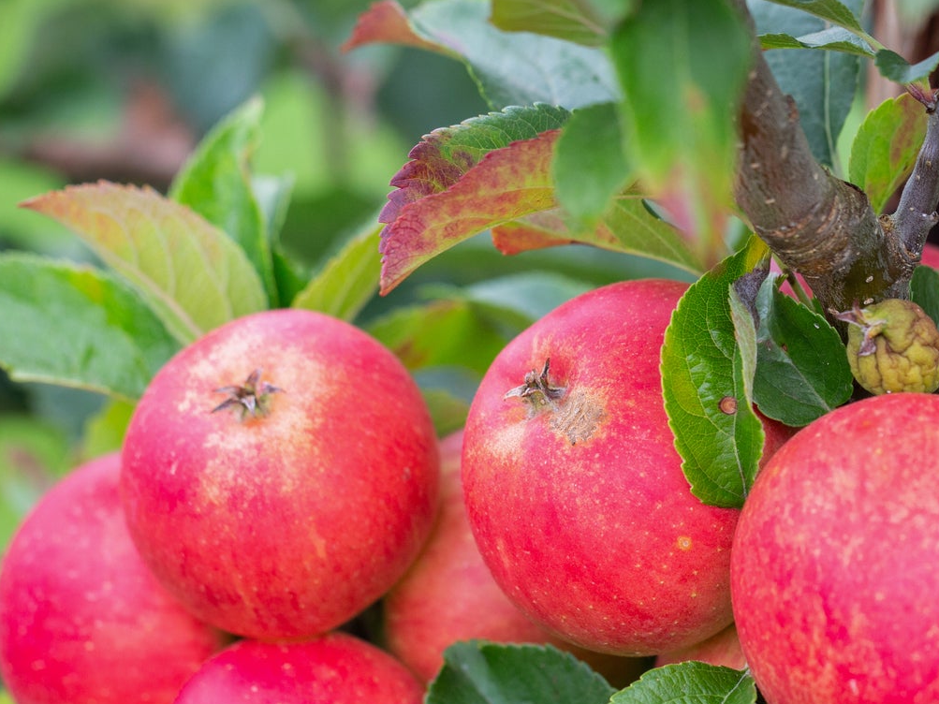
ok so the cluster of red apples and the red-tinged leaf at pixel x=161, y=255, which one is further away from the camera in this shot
the red-tinged leaf

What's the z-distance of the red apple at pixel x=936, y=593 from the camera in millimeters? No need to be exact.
about 339 mm

